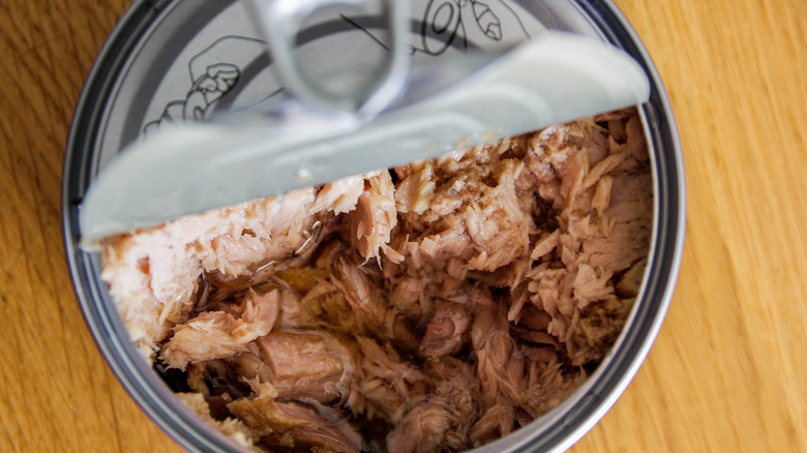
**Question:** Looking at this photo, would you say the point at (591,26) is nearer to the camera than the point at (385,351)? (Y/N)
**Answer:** Y

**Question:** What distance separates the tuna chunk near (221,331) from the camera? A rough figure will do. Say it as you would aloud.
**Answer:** one hundred seventeen millimetres

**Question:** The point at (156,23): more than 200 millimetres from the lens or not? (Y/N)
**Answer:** N

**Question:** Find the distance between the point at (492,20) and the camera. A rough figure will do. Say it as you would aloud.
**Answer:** one hundred six millimetres

